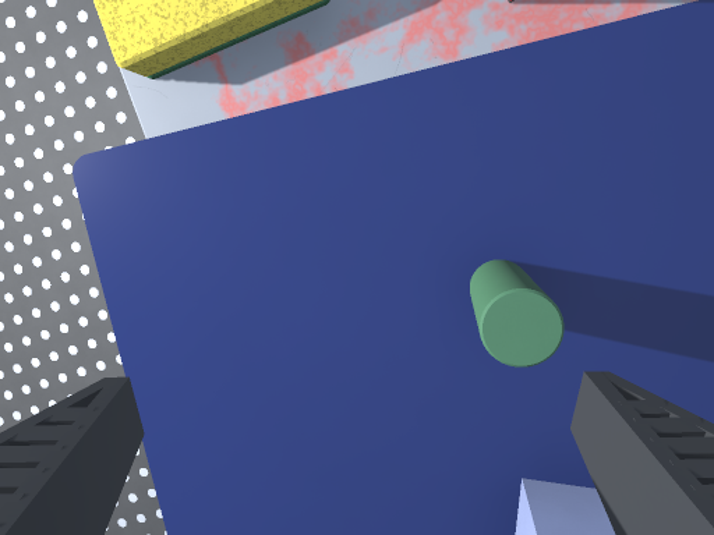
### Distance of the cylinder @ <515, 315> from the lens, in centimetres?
18.8

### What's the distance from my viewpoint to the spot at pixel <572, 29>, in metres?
0.244

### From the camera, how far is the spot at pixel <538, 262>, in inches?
10.3

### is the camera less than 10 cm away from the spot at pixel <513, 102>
No

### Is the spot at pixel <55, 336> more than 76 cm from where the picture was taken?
Yes

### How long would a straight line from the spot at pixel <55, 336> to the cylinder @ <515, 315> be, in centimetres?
122.5

